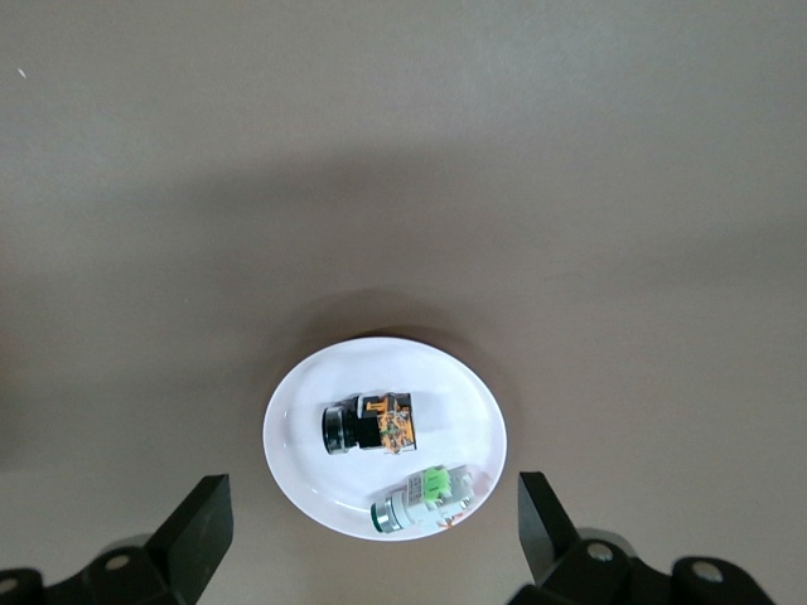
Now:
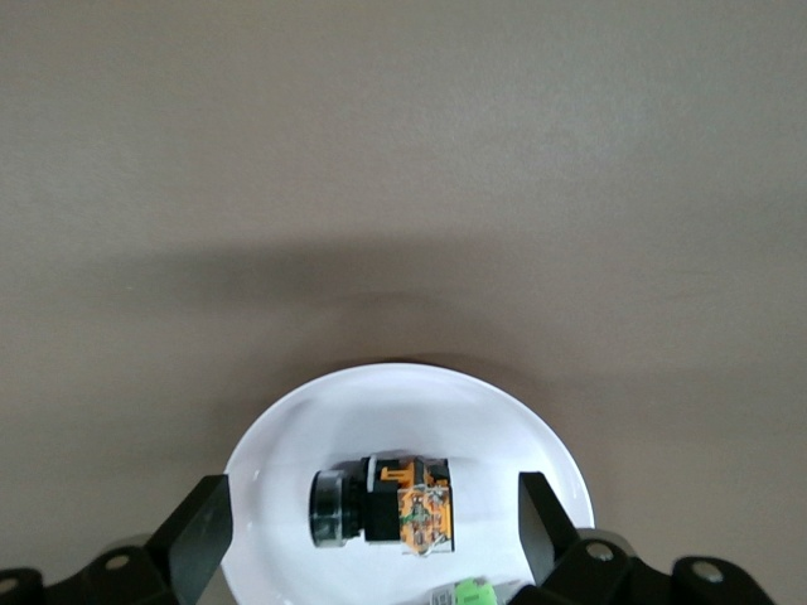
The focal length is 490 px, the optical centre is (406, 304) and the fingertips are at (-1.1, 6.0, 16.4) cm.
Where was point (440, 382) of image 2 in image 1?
[401, 345]
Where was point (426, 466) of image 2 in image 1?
[396, 399]
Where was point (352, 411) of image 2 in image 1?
[345, 367]
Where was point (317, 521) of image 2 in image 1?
[328, 438]
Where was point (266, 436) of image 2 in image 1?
[290, 389]
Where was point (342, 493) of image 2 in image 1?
[342, 420]
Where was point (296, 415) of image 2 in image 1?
[307, 374]
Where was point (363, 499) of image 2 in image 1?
[356, 423]
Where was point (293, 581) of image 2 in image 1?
[317, 478]
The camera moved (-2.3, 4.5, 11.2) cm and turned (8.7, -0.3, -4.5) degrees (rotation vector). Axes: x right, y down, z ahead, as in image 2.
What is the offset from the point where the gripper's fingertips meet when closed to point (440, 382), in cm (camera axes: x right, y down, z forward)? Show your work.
Same point in image 1: (401, 345)
Lens distortion: small
Corrected for the turn = (401, 345) rotated by (-8.7, 0.3, 4.5) degrees = (397, 421)
Parallax in x = 397 − 440 = -43 px
Pixels from centre = 397 − 406 = -9 px
Depth = (focal length × move right − pixels from centre × move ahead) ÷ parallax = (490 × (-2.3) − (-9) × 11.2) ÷ (-43) = (-1127 − (-100.8)) ÷ (-43) = -1026.2 ÷ (-43) = 23.9 cm
Right of the camera = (x − centre x) × depth ÷ focal length = (440 − 406) × 23.9 ÷ 490 = 1.7 cm
Down from the camera = (y − centre y) × depth ÷ focal length = (382 − 304) × 23.9 ÷ 490 = 3.8 cm
Offset = (right, down, depth) − fingertips = (1.7, 3.8, 23.9) − (-1.1, 6.0, 16.4) = (2.8, -2.2, 7.5) cm
Between the fingers? no
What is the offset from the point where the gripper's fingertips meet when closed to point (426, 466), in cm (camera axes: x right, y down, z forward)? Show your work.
Same point in image 1: (396, 399)
Lens distortion: small
Corrected for the turn = (396, 399) rotated by (-8.7, 0.3, 4.5) degrees = (387, 478)
Parallax in x = 387 − 426 = -39 px
Pixels from centre = 387 − 406 = -19 px
Depth = (focal length × move right − pixels from centre × move ahead) ÷ parallax = (490 × (-2.3) − (-19) × 11.2) ÷ (-39) = (-1127 − (-212.8)) ÷ (-39) = -914.2 ÷ (-39) = 23.4 cm
Right of the camera = (x − centre x) × depth ÷ focal length = (426 − 406) × 23.4 ÷ 490 = 1.0 cm
Down from the camera = (y − centre y) × depth ÷ focal length = (466 − 304) × 23.4 ÷ 490 = 7.7 cm
Offset = (right, down, depth) − fingertips = (1.0, 7.7, 23.4) − (-1.1, 6.0, 16.4) = (2.1, 1.7, 7.0) cm
Between the fingers? no
